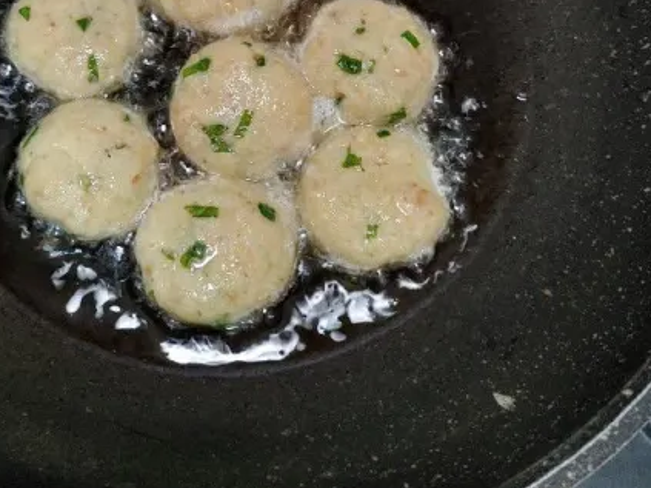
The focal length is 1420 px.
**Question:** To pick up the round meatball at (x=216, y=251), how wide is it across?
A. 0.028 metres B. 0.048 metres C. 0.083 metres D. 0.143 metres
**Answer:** B

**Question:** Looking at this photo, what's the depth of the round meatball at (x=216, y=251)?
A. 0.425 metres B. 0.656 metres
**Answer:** A

